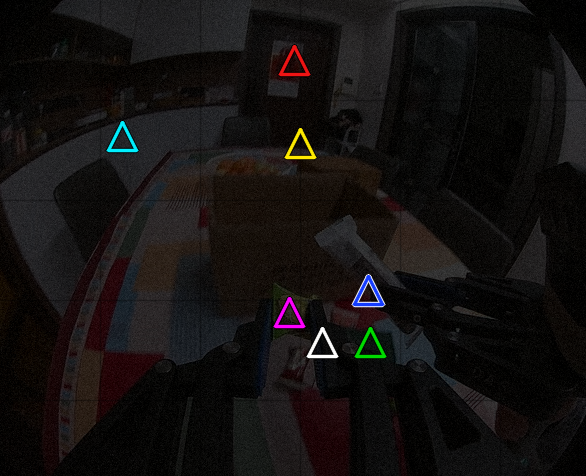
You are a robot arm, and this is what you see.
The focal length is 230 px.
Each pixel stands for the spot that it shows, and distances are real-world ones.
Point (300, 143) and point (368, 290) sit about 260.0 cm from each other.
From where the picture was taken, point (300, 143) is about 242.2 cm away.
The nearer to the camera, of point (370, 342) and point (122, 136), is point (370, 342).
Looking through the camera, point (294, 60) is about 177.1 cm away.
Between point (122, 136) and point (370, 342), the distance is 182.6 cm.
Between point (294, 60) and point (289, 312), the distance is 263.2 cm.
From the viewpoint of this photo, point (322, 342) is 8.7 cm away.
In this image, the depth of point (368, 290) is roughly 14.9 cm.
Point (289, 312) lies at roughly 11.1 cm from the camera.
